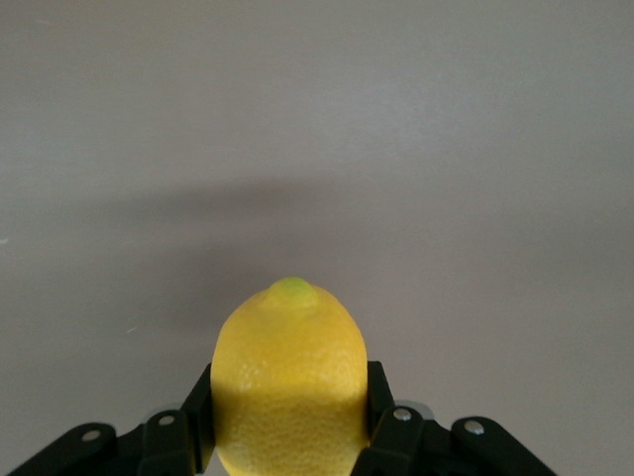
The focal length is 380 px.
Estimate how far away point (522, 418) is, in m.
0.447
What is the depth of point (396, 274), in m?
0.407
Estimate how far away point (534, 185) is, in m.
0.384
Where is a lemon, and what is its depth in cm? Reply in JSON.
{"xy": [289, 364], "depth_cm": 13.3}
